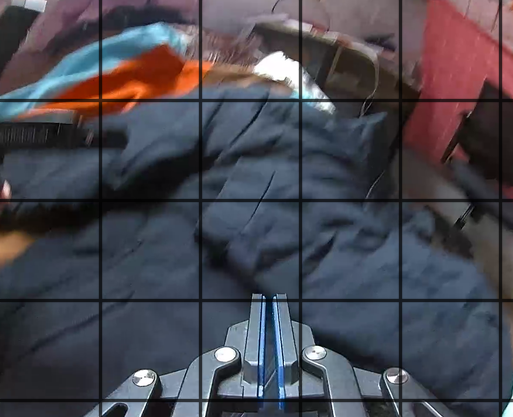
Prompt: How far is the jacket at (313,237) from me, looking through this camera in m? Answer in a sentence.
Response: It's roughly 0.210 metres from the lens.

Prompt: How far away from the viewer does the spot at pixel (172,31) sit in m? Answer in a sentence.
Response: It's about 0.457 metres away.

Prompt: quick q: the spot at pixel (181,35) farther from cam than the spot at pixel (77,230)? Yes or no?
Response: Yes.

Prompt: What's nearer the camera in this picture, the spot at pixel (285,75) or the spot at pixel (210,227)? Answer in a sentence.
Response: That's the spot at pixel (210,227).

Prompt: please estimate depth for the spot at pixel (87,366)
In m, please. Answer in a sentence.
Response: The camera is 0.128 metres from the spot at pixel (87,366).

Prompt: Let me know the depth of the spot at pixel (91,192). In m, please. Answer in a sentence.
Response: That's 0.208 metres.

